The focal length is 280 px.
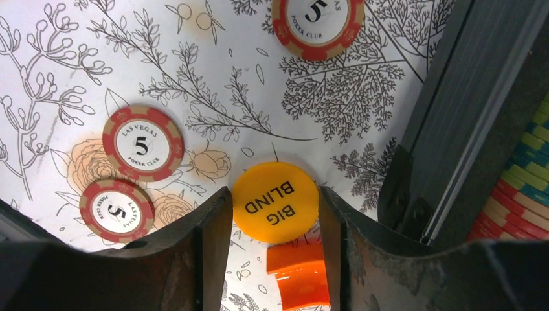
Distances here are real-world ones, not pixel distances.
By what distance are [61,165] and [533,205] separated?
0.662 feet

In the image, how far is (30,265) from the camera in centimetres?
3.2

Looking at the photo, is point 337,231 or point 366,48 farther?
point 366,48

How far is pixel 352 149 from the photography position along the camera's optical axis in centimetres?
14.4

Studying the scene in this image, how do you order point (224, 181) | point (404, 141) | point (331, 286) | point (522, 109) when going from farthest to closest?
point (224, 181), point (404, 141), point (331, 286), point (522, 109)

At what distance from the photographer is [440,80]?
112 millimetres

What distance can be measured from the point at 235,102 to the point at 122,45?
0.06m

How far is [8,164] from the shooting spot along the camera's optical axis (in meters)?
0.14

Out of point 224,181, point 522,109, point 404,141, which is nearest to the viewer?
point 522,109

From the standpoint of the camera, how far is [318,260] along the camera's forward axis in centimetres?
14.8

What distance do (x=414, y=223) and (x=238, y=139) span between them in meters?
0.09

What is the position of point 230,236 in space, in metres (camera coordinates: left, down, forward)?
(0.022, 0.036, 0.131)

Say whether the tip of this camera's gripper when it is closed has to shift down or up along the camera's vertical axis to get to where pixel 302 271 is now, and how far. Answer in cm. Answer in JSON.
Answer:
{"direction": "down", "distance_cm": 4.3}

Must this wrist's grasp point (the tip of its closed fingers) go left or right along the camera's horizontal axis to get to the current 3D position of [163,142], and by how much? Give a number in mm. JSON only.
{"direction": "left", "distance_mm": 56}

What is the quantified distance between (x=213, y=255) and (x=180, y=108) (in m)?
0.07

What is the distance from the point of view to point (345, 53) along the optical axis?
12.8 centimetres

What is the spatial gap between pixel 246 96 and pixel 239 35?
0.03 meters

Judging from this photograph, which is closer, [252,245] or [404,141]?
[404,141]

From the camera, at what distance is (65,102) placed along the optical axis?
133 millimetres

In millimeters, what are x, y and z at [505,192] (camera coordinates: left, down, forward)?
(-76, 11, 92)

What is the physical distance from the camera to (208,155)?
14.4cm

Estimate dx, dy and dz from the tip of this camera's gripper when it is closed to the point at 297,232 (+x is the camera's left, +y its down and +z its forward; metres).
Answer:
(-0.012, 0.022, 0.006)

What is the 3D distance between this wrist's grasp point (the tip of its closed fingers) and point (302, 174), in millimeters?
18

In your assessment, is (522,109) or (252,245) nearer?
(522,109)

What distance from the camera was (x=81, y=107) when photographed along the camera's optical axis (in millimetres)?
134

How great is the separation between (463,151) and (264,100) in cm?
8.4

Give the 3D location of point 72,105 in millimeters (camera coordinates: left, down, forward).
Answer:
(99, -26, 134)
